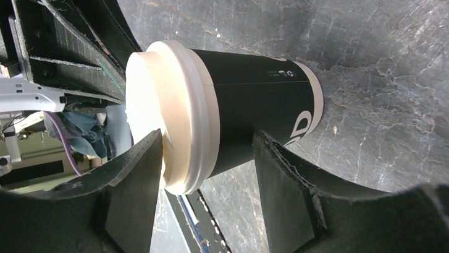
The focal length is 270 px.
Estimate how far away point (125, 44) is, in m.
0.19
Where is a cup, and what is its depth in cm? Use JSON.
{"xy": [210, 95], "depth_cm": 13.2}
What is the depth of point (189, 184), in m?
0.13
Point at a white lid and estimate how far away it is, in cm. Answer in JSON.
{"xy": [172, 104], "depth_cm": 12.6}
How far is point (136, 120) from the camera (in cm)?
16.3
